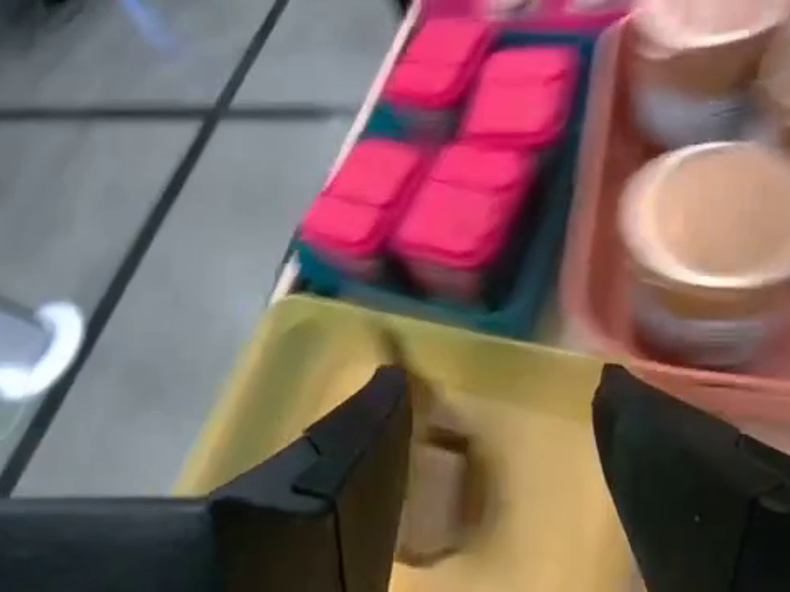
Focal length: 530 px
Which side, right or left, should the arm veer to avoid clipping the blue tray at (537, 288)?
Left
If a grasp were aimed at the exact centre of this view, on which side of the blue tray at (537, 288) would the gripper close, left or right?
Left
